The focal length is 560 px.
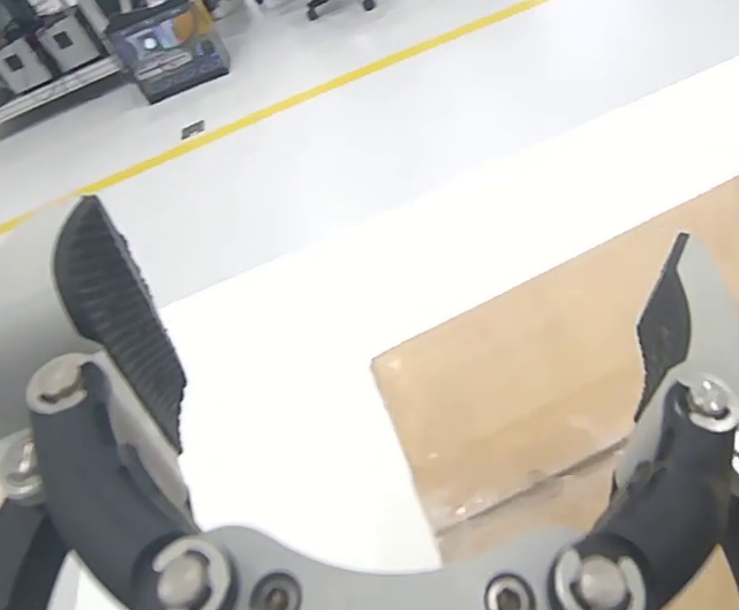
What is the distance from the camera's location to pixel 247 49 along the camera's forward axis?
2.93 metres

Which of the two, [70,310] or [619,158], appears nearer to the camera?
[70,310]

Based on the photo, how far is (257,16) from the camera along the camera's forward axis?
3.22 m

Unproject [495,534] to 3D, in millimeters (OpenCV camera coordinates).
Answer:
(60, 108, 277)

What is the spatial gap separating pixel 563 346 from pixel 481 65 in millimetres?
2050

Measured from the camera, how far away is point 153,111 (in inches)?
108.00

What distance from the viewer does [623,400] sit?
0.29 metres

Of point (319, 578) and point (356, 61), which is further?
point (356, 61)

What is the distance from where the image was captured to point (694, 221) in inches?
13.17

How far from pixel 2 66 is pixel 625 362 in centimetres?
360.5

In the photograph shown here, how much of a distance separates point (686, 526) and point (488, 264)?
53.9 cm

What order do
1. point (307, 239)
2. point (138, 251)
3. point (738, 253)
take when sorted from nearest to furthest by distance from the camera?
point (738, 253) → point (307, 239) → point (138, 251)

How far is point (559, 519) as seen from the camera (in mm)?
268

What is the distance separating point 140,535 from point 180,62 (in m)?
3.08

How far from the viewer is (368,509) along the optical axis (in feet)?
1.59

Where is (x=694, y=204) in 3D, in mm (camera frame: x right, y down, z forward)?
(213, -64, 342)

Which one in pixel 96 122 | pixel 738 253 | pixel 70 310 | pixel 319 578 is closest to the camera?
pixel 319 578

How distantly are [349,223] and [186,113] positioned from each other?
1401 millimetres

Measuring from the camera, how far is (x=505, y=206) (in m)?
0.64

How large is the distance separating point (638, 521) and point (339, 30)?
3.00 m

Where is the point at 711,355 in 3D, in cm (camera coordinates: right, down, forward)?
(5.9, 0.9, 9.3)

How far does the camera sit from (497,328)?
1.114 feet

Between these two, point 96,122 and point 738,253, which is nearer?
point 738,253
